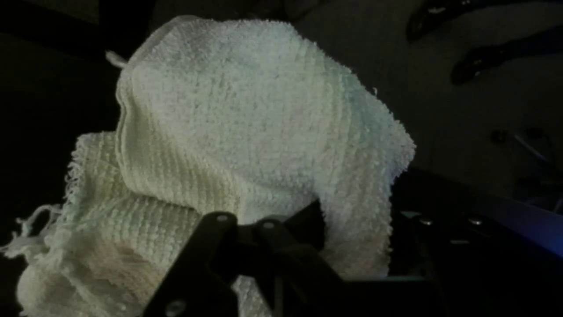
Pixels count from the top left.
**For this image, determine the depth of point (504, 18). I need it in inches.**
55.9 inches

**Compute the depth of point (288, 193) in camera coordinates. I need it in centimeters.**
13.8 centimeters

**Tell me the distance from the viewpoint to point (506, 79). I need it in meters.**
1.462 meters

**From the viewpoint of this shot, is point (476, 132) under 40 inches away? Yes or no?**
No

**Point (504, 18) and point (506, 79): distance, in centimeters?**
26.5 centimeters

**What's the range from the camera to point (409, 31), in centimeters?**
121.8 centimeters

